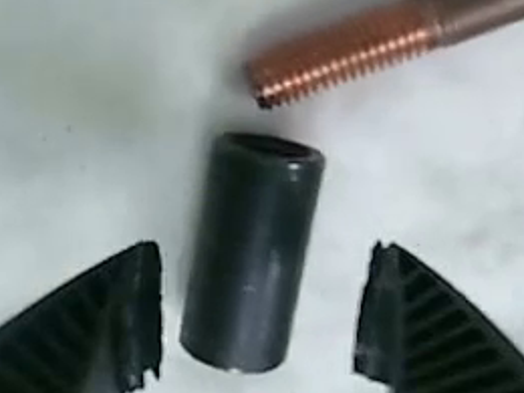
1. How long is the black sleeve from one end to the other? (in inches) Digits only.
1.5
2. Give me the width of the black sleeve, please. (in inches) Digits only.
0.7
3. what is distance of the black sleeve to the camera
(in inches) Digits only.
5.5
